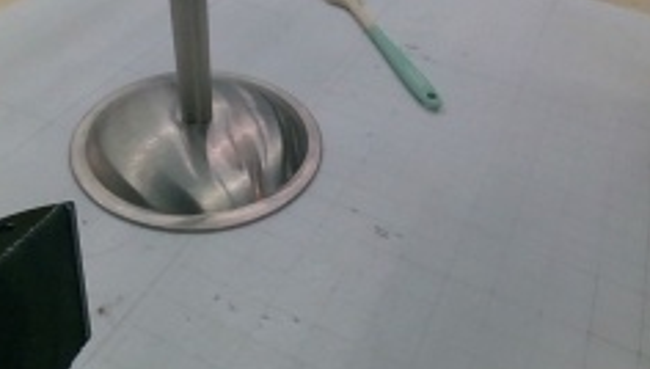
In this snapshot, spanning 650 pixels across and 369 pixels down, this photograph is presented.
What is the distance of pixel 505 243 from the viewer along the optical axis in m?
0.327

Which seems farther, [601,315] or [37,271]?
[601,315]

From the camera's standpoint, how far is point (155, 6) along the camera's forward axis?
0.479m

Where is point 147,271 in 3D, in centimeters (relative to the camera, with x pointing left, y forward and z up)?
(8.6, 28.8, -4.2)

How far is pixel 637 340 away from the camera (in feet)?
0.945

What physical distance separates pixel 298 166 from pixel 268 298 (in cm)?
9.3

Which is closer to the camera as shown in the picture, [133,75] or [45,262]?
[45,262]

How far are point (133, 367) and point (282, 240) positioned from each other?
9.8 cm

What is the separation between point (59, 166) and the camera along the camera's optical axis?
0.334 m

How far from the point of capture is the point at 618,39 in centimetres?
51.8

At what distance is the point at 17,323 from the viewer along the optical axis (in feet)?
0.234

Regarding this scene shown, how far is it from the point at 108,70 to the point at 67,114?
0.055 meters

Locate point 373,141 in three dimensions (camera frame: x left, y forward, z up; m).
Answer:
(-0.030, 0.379, 0.027)

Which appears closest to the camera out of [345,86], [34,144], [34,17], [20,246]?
[20,246]

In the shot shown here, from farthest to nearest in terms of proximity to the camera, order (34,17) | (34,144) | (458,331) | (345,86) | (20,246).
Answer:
(34,17)
(345,86)
(34,144)
(458,331)
(20,246)

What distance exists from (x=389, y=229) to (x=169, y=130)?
0.473ft

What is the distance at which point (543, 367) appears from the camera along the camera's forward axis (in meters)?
0.272

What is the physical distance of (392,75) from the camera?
43.8 cm

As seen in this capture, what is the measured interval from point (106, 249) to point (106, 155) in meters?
0.068

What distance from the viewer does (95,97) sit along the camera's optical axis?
38.4 centimetres

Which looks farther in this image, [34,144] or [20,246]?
[34,144]

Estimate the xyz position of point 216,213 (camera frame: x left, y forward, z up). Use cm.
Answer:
(5.8, 31.6, -1.5)

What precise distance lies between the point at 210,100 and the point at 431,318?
17.3 cm
